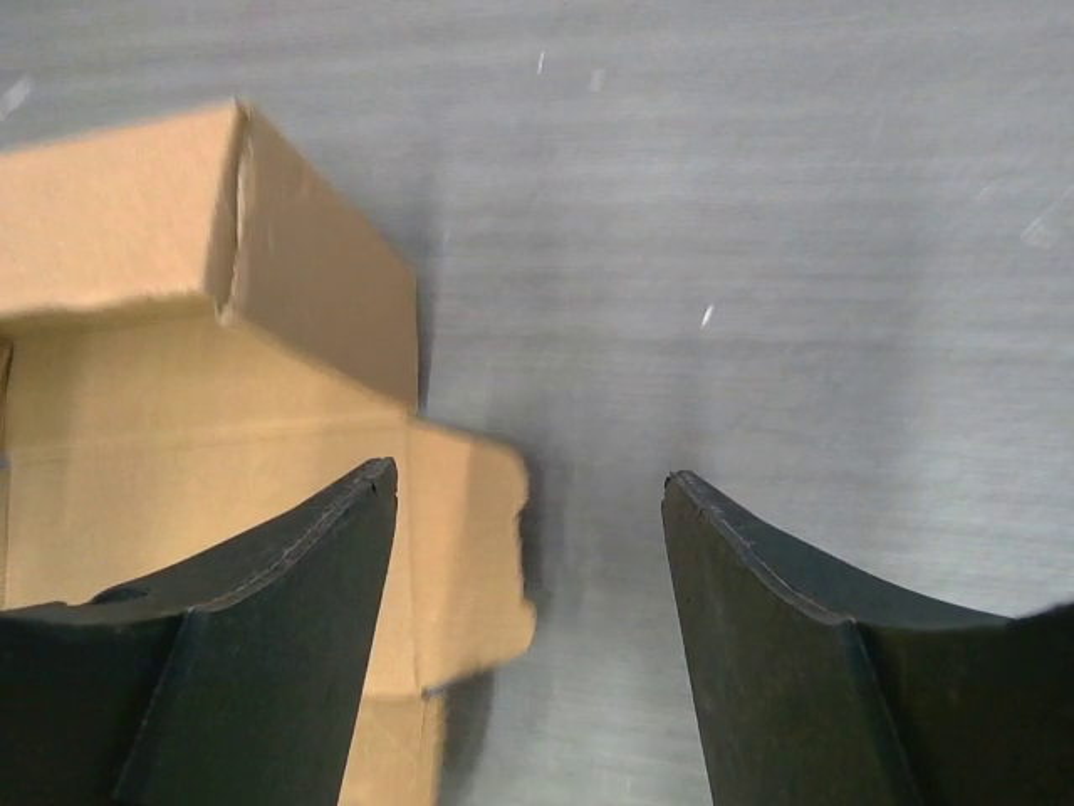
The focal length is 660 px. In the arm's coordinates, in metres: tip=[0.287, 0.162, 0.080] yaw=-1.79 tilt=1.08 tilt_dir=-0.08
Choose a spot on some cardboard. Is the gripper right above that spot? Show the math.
Cardboard: pixel (244, 269)
Where the gripper would land: (577, 494)
Offset right in the picture ≈ -0.055 m
Offset up in the picture ≈ 0.043 m
Picture right, in the arm's axes = (cos(yaw), sin(yaw)) = (cos(-1.79), sin(-1.79)) = (-0.217, -0.976)
Picture up, in the arm's axes = (-sin(yaw), cos(yaw)) = (0.976, -0.217)
Move = offset right × picture right + offset up × picture up = -0.055 × (-0.217, -0.976) + 0.043 × (0.976, -0.217) = (0.054, 0.044) m
Goal = tip + move = (0.287, 0.162) + (0.054, 0.044) = (0.341, 0.206) m
Length of the move = √(0.054² + 0.044²) = 0.070 m
Lined up (within 0.02 m)? 0.070 ≥ 0.02, so no
